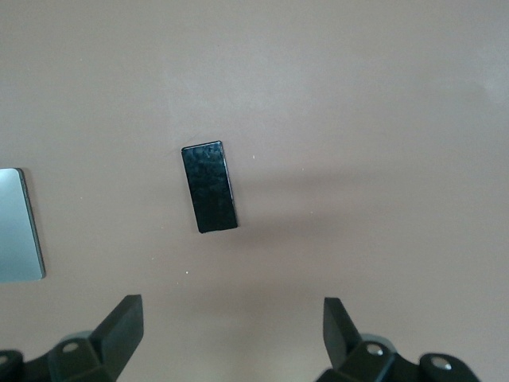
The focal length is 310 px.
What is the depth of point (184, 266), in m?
0.576
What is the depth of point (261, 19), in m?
0.500
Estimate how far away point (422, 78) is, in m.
0.517
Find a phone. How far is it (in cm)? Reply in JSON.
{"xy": [203, 159], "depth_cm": 53.3}
